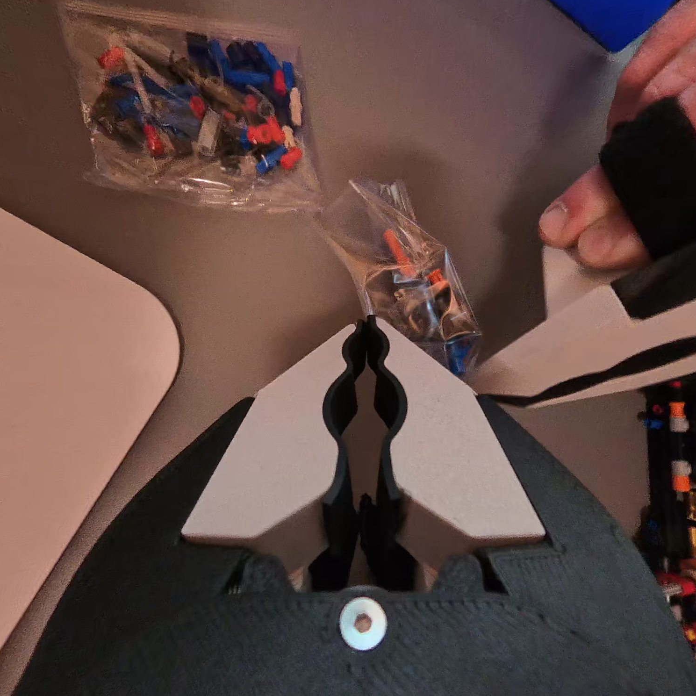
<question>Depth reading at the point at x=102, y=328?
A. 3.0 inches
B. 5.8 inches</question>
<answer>B.</answer>
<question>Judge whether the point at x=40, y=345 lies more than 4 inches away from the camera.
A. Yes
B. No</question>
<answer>A.</answer>
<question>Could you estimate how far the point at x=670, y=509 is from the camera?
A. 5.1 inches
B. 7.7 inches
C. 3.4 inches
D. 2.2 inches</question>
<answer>B.</answer>
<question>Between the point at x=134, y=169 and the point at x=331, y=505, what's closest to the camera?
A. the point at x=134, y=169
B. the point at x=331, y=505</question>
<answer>B.</answer>
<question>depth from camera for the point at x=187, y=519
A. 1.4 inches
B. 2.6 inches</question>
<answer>B.</answer>
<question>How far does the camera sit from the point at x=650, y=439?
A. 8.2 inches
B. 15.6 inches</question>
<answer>A.</answer>
